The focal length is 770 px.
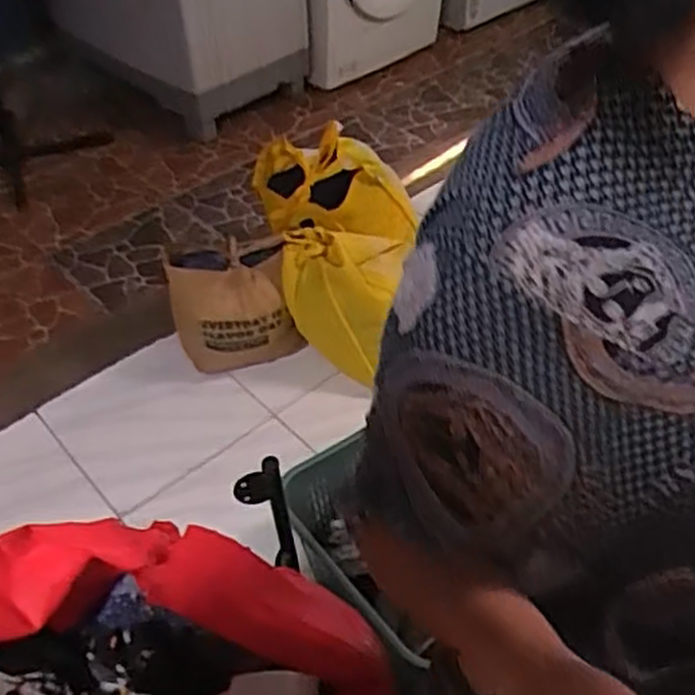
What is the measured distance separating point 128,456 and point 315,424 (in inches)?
17.13

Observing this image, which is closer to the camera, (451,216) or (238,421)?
(451,216)

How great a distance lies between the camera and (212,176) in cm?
258.7

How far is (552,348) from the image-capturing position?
31.5 cm

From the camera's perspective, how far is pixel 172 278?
182.1 centimetres

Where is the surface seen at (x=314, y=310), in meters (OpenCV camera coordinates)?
(-0.079, -0.089, 1.847)

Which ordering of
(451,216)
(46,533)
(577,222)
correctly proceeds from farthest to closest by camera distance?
1. (46,533)
2. (451,216)
3. (577,222)

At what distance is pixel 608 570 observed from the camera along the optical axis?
0.413 m

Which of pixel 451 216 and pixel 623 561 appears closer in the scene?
pixel 451 216

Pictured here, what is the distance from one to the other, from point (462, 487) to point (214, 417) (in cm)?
145.1

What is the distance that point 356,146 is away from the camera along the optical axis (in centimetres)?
197.2

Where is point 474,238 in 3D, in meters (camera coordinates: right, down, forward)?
(0.050, -0.043, 0.300)

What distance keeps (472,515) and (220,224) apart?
211.6cm

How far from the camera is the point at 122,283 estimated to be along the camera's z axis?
2275mm

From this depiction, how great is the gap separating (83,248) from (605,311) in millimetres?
2303

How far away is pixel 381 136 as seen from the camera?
2.789 m

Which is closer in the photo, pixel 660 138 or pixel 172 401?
pixel 660 138

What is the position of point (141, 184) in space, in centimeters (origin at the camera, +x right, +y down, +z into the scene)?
(-73.4, -58.2, 275.9)

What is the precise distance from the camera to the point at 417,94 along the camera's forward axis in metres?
2.777

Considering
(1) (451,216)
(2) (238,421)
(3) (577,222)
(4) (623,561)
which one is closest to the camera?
(3) (577,222)

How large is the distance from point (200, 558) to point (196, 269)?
1.256m

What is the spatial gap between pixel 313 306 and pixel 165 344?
42.3 centimetres

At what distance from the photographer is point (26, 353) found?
2095mm
